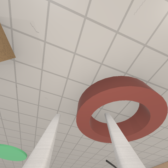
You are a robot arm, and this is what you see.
Q1. Determine the additional camera distance of the coaster at [7, 152] over point [133, 10].
A1. Depth difference is 14.7 centimetres.

Q2. Find the distance between point [3, 25] and the camera.
A2. Around 7.7 centimetres.

Q3. For this image, determine the depth of point [57, 30].
A3. That's 7.8 centimetres.

Q4. How far away does point [93, 82] sit from the point where this was shot?
A4. It's roughly 10.4 centimetres from the lens.

Q5. How far does point [51, 31] lie from the point of view of this shot?
A5. 7.8 centimetres from the camera.

Q6. Give me the range from the camera to point [127, 90].
A6. 8.0 centimetres.

Q7. Range to point [99, 61]?
A7. Its depth is about 9.1 centimetres.

Q8. I want to know how far the coaster at [7, 152] is from point [133, 10].
A8. ~38.6 centimetres

